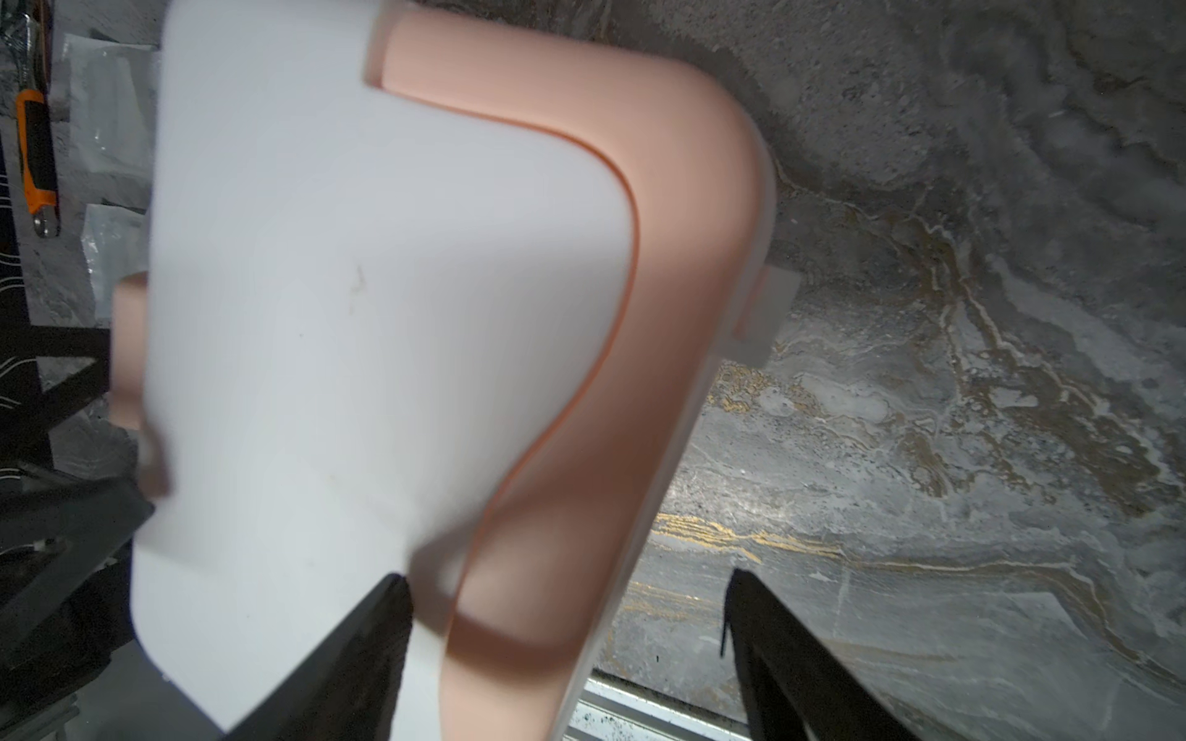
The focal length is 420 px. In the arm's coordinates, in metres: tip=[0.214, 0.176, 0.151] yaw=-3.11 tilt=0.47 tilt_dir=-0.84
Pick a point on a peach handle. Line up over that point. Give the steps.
Peach handle: pixel (679, 257)
Going straight down, the gripper lands at: (657, 432)
Error right in the image ~ 0.022 m
Error up in the image ~ 0.069 m
Image right, in the arm's axes = (cos(yaw), sin(yaw)) = (cos(-3.11), sin(-3.11)) = (-1.000, -0.032)
Image up, in the arm's axes = (-sin(yaw), cos(yaw)) = (0.032, -1.000)
Move = error right * image right + error up * image up = 0.022 * (-1.000, -0.032) + 0.069 * (0.032, -1.000) = (-0.020, -0.070) m
New position = tip + move = (0.214, 0.176) + (-0.020, -0.070) = (0.194, 0.106) m
Distance to move = sqrt((-0.020)**2 + (-0.070)**2) = 0.073 m
Lined up to begin with (within 0.02 m)? 0.073 >= 0.02, so no
